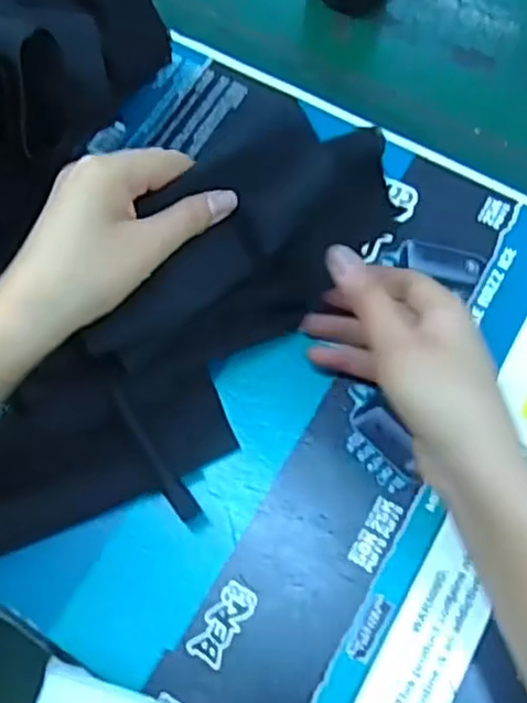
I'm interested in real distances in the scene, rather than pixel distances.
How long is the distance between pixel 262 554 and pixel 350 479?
6.5cm

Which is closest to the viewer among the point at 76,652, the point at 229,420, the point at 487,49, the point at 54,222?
the point at 54,222

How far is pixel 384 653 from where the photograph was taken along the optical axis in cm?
39.6

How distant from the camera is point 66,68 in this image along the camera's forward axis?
37.7 centimetres

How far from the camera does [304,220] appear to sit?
0.39m

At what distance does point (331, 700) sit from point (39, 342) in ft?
0.77

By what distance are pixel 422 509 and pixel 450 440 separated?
91mm

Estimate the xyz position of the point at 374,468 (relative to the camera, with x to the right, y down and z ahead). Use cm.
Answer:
(6.4, 6.7, 42.9)

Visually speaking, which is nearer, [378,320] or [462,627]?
[378,320]

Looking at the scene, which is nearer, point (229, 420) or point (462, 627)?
point (462, 627)

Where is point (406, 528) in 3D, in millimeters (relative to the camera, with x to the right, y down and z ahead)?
(79, 98, 416)

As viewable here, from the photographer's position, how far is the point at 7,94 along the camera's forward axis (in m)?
0.36

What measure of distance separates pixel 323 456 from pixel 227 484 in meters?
0.06

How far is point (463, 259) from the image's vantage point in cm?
46.6

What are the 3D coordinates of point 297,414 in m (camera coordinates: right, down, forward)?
(0.020, 0.037, 0.439)

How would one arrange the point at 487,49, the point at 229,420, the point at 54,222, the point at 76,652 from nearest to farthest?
the point at 54,222 → the point at 76,652 → the point at 229,420 → the point at 487,49

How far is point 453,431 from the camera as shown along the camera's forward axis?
13.37 inches

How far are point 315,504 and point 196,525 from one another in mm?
69

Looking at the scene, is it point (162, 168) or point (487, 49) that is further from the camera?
point (487, 49)

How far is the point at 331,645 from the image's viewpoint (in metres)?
0.40

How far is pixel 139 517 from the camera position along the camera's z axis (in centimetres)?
43.2

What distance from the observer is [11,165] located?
38.4cm

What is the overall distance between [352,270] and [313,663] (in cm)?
20.6
